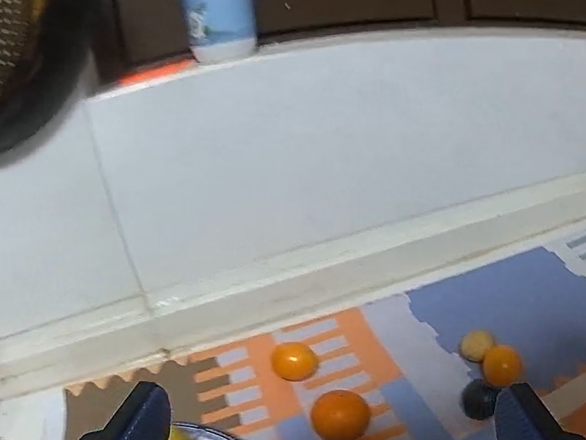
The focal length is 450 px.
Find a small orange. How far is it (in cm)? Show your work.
Position in the image: (339, 415)
Opposite edges: (310, 416), (370, 416)
Size in the image = 370 - 310 = 60 px
Physical size ≈ 4.1 cm
Distance from the camera = focal length × physical size / size in the image = 450 × 4.1 / 60 = 30.7 cm
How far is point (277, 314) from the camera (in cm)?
43.6
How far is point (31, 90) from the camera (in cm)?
25.5
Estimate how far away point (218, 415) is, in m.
0.334
